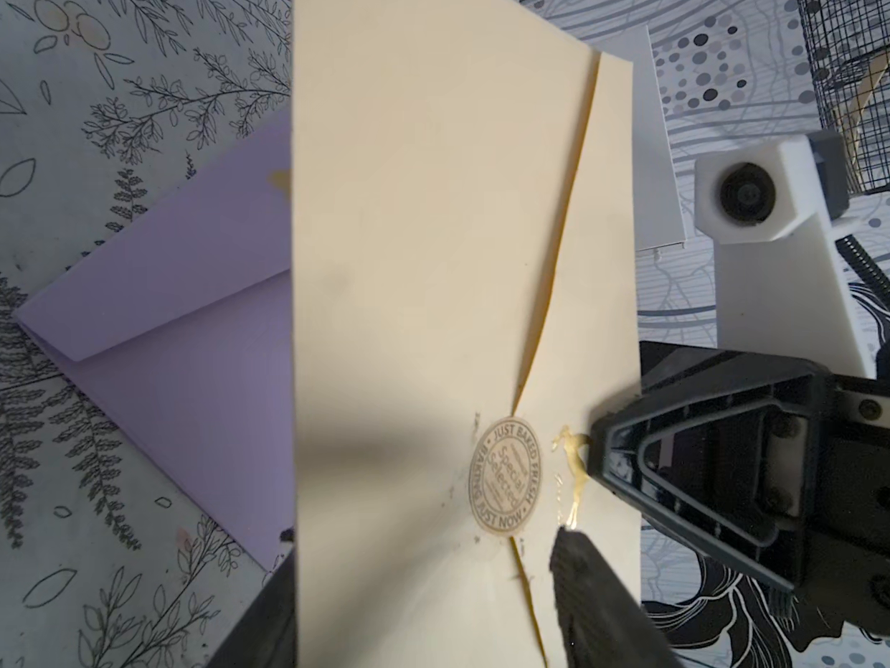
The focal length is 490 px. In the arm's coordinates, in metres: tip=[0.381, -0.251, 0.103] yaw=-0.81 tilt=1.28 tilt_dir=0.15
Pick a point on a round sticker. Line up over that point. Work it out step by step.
Round sticker: at (507, 493)
Going straight down, the gripper lands at: (424, 554)
Gap right in the image: about 0.022 m
Gap up in the image: about 0.010 m
Image right, in the arm's axes = (cos(yaw), sin(yaw)) = (cos(-0.81), sin(-0.81)) = (0.689, -0.724)
Image up, in the arm's axes = (-sin(yaw), cos(yaw)) = (0.724, 0.689)
Move = gap right * image right + gap up * image up = 0.022 * (0.689, -0.724) + 0.010 * (0.724, 0.689) = (0.022, -0.009) m
Target = tip + move = (0.381, -0.251) + (0.022, -0.009) = (0.403, -0.260) m
Distance to move = sqrt(0.022^2 + (-0.009)^2) = 0.024 m
Lined up before the move (within 0.02 m)? 0.024 >= 0.02, so no
